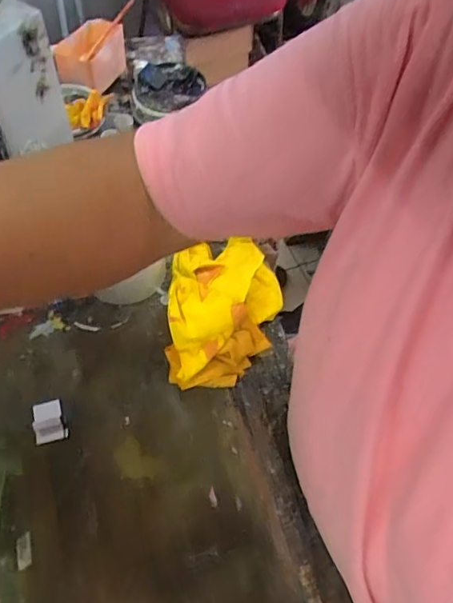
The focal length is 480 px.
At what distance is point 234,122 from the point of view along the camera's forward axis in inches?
11.59

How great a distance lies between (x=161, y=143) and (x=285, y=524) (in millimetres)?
357

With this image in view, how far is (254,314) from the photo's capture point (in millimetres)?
542

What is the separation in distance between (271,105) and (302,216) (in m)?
0.069

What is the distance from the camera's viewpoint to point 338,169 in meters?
0.283

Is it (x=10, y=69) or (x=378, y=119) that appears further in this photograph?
(x=10, y=69)

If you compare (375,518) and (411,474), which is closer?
(411,474)

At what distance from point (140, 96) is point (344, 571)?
61.8cm

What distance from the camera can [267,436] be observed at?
0.491m

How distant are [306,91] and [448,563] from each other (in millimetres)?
270

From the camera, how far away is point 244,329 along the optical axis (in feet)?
1.703

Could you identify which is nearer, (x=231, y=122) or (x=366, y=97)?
(x=366, y=97)

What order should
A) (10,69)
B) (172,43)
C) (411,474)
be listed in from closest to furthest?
(411,474) < (10,69) < (172,43)

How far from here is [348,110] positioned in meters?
0.262

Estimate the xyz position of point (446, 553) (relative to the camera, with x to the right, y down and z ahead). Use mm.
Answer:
(119, 137, 257)

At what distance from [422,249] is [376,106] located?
7.9 cm

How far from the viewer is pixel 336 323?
32.5 cm

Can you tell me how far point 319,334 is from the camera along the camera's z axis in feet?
1.133

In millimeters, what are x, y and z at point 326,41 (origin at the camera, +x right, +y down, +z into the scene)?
(55, -142, 265)

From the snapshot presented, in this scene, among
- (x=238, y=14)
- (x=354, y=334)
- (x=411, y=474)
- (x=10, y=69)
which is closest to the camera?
(x=411, y=474)

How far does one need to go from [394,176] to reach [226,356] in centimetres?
28.5

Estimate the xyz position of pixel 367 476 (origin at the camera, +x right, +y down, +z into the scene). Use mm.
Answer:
(94, 117, 316)

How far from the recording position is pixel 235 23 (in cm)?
175.5
